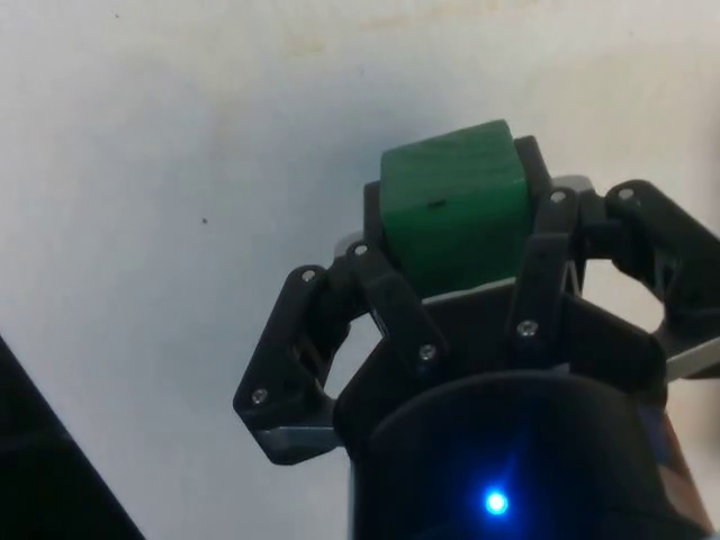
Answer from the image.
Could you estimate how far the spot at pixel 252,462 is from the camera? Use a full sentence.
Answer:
The estimated depth of the spot at pixel 252,462 from the camera is 513 millimeters.
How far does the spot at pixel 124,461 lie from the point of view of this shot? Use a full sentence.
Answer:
The depth of the spot at pixel 124,461 is 523 millimeters.
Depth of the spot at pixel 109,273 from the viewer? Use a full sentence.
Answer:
The distance from the camera to the spot at pixel 109,273 comes out to 416 millimeters.
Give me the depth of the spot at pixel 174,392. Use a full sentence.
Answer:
From the viewpoint of this photo, the spot at pixel 174,392 is 474 millimeters away.
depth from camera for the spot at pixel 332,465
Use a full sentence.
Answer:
From the viewpoint of this photo, the spot at pixel 332,465 is 509 millimeters away.
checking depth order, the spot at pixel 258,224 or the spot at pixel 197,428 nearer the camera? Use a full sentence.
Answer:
Of the spot at pixel 258,224 and the spot at pixel 197,428, nearest the camera position is the spot at pixel 258,224.
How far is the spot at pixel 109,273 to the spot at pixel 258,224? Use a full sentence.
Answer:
Between the spot at pixel 109,273 and the spot at pixel 258,224, the distance is 102 millimeters.
